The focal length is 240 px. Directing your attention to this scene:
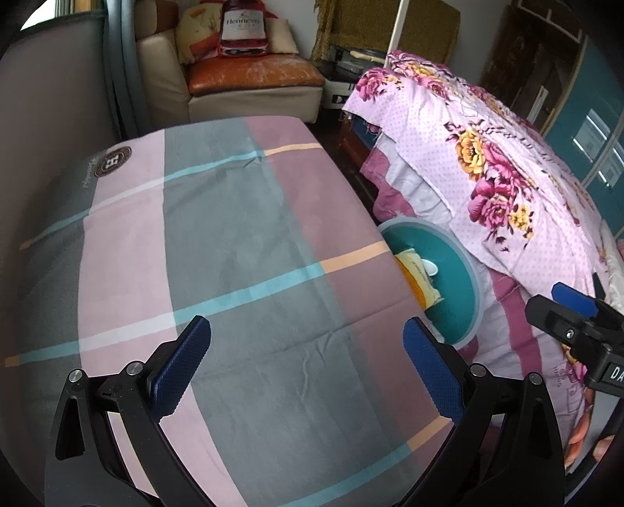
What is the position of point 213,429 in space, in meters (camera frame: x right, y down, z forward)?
(-0.079, 0.149, 0.154)

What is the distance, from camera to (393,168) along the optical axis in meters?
0.606

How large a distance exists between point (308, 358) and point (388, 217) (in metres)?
0.610

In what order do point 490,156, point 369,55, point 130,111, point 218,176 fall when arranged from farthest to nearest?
point 369,55 → point 130,111 → point 490,156 → point 218,176

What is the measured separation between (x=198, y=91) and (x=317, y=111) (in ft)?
2.008

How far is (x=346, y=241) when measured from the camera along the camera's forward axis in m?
0.275

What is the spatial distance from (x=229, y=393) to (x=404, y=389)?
16.4cm

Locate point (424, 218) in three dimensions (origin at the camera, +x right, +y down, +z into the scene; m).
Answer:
(0.320, -0.096, 0.584)

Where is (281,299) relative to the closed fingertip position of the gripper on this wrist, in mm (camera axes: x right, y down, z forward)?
(-23, 9, 97)

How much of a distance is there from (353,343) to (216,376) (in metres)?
0.130

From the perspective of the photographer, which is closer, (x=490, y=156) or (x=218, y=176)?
(x=218, y=176)

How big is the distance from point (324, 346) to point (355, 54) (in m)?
1.554

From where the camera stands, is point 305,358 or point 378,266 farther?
point 378,266

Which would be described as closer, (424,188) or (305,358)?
(305,358)

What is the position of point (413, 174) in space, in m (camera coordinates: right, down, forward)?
(0.286, -0.213, 0.566)

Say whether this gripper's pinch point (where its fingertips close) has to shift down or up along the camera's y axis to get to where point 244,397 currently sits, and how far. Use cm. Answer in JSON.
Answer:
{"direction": "down", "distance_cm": 8.8}

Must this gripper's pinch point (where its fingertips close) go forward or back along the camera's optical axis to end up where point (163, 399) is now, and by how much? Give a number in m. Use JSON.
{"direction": "back", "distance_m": 0.070}

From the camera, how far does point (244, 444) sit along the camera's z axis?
151 mm

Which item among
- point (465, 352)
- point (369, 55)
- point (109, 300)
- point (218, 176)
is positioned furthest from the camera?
point (369, 55)

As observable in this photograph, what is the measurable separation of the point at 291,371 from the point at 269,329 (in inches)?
1.73

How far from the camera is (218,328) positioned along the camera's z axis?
8.01 inches

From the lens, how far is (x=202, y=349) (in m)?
0.098

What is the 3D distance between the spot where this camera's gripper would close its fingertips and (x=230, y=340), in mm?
105

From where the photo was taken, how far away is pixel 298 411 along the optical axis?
0.572ft

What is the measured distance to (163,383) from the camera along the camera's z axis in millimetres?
63

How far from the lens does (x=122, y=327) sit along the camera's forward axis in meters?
0.183

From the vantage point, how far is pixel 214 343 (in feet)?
0.641
